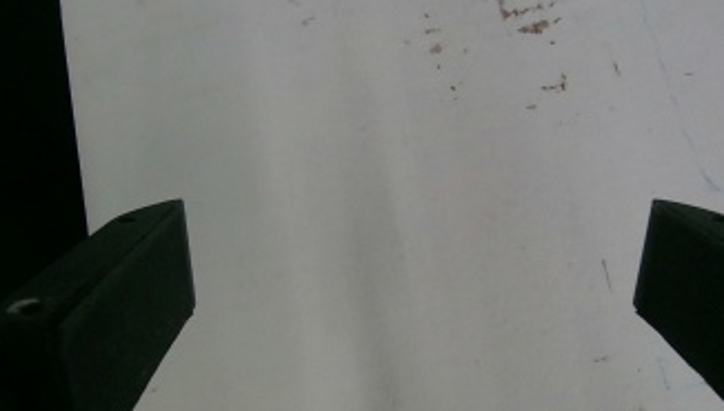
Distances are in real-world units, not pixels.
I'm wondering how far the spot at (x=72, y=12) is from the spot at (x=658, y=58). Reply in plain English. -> 30.6cm
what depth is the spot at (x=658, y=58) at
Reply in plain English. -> Roughly 24.8cm from the viewpoint.
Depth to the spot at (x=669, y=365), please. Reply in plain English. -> I'd say 22.7cm.
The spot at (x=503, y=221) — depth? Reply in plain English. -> Maybe 23.5cm.
